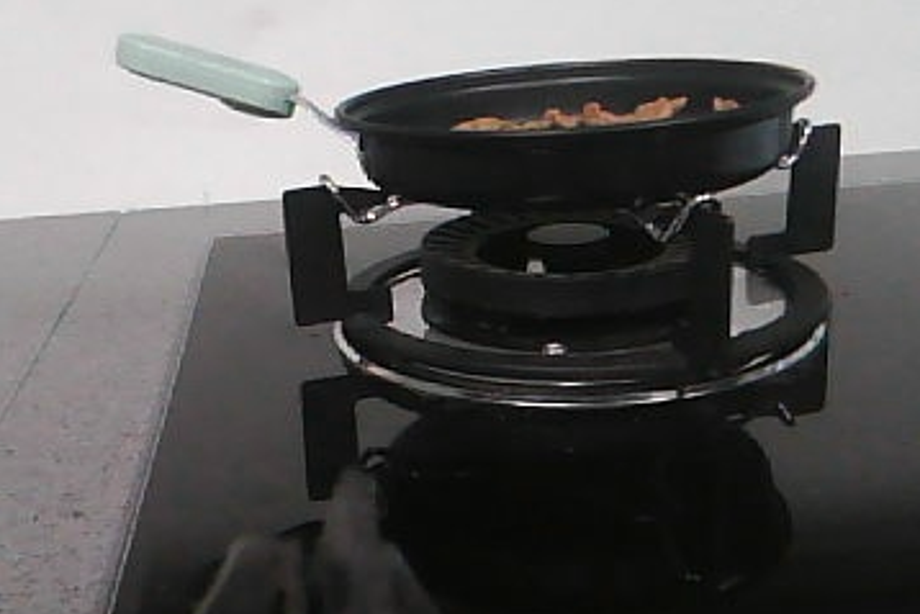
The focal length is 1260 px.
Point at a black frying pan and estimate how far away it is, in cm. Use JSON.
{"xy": [700, 150], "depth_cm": 38.3}
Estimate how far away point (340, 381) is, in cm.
44.1
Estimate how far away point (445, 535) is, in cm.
33.0
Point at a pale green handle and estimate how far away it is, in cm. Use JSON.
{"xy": [260, 91], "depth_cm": 43.3}
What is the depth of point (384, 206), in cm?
44.5
